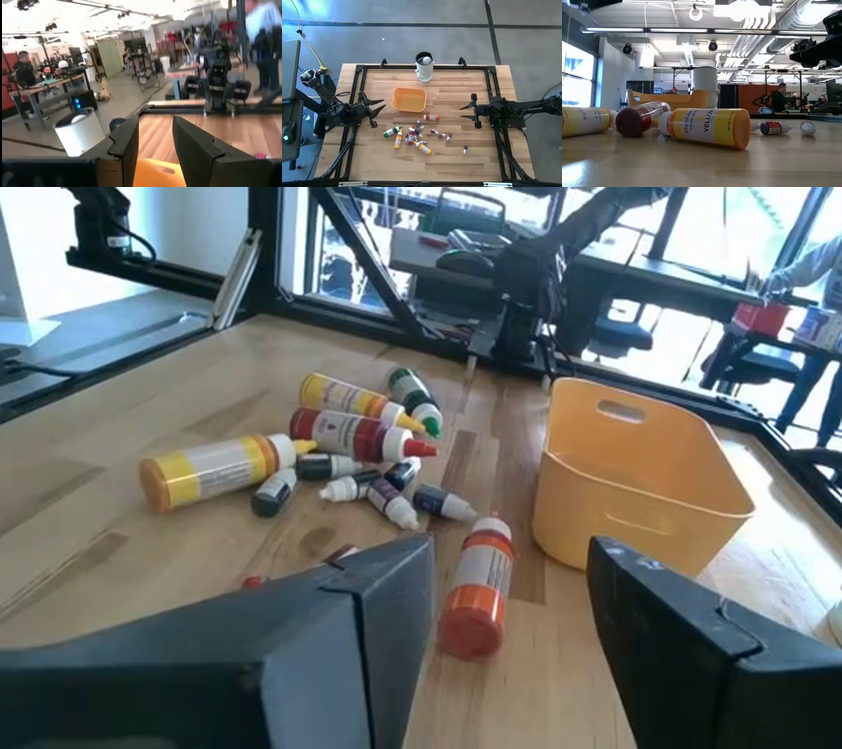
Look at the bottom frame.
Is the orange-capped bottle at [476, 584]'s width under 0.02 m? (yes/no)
no
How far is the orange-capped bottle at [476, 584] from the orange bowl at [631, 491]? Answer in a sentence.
Taking depth into account, the orange-capped bottle at [476, 584] and the orange bowl at [631, 491] are 0.109 m apart.
